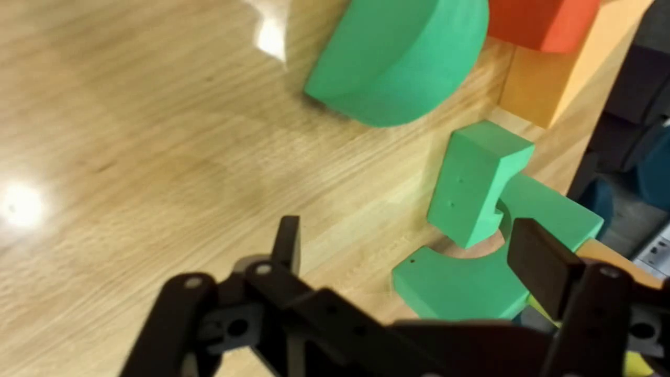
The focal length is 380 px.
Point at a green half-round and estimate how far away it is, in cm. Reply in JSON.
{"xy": [403, 57], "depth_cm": 13.0}
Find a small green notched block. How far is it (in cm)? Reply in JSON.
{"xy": [470, 184], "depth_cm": 24.5}
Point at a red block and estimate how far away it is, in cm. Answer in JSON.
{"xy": [544, 20], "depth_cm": 17.8}
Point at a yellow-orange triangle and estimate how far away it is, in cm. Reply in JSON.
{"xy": [533, 89], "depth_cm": 23.3}
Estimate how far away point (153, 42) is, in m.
0.121
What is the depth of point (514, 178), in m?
0.336
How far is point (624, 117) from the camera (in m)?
2.867
